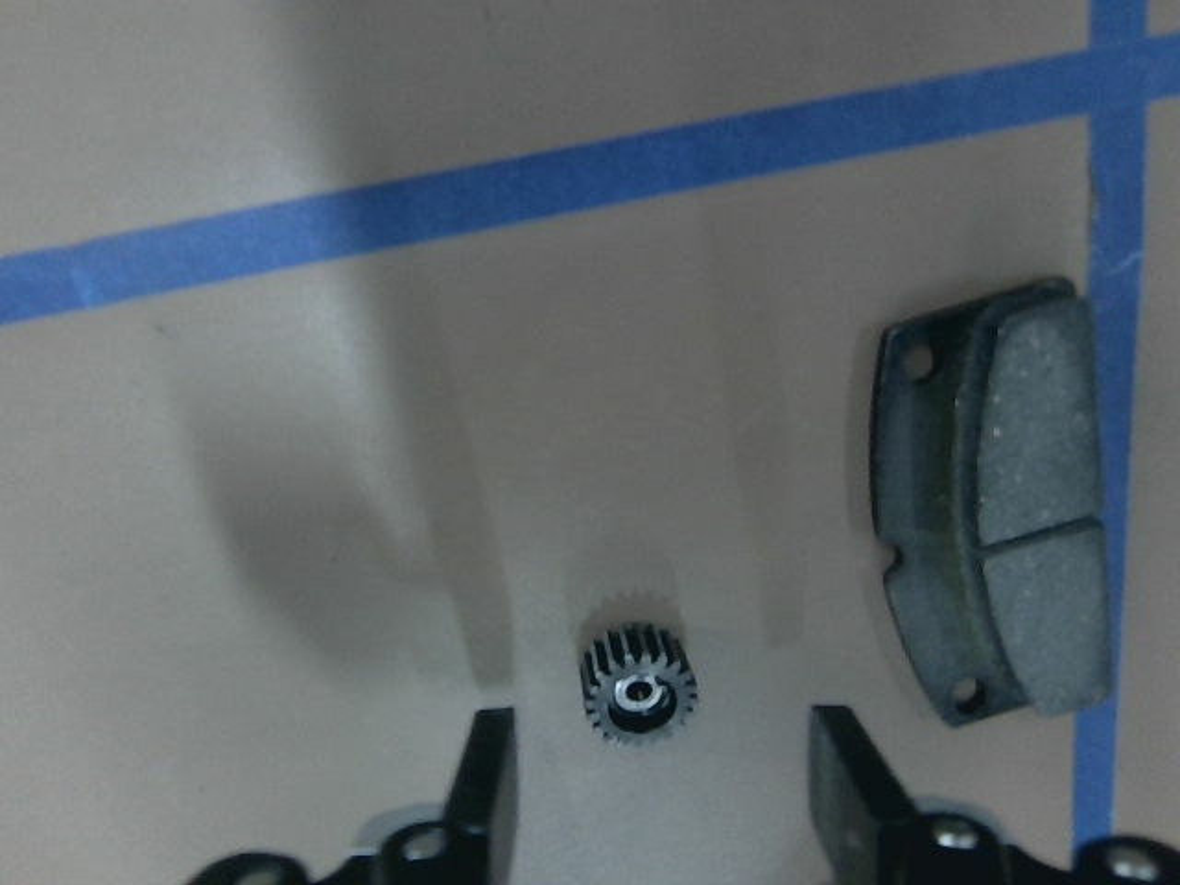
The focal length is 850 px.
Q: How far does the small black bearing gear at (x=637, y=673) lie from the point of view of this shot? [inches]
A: The small black bearing gear at (x=637, y=673) sits about 6.3 in away.
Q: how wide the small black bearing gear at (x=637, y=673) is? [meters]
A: 0.021 m
